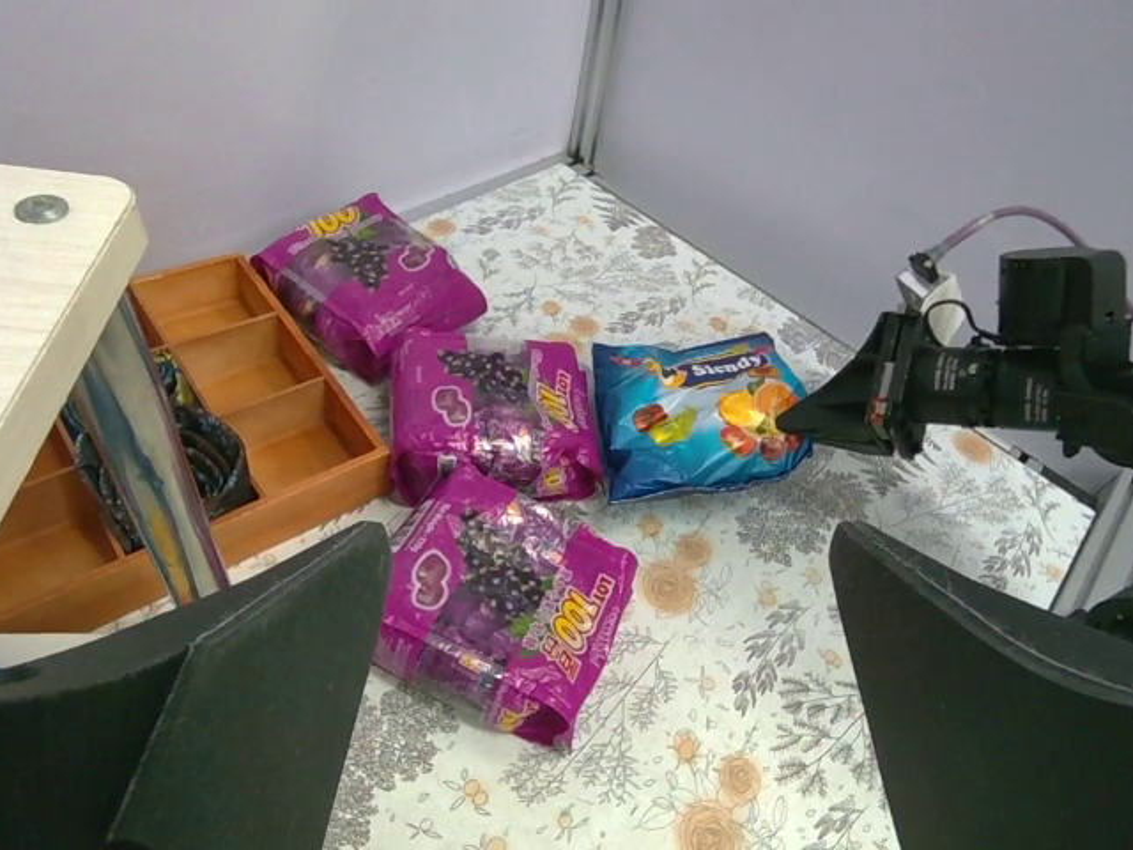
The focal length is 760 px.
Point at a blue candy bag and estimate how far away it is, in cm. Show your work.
Position in the image: (691, 402)
Opposite edges: (600, 424), (796, 402)
Span in the image = √((796 − 600)² + (424 − 402)²) = 197 px
Actual span ≈ 15.9 cm
Distance = focal length × actual span ÷ span in the image = 760 × 15.9 ÷ 197 = 61.3 cm
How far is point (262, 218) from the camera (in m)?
0.702
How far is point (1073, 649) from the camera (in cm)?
8.2
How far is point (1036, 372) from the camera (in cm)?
47.8
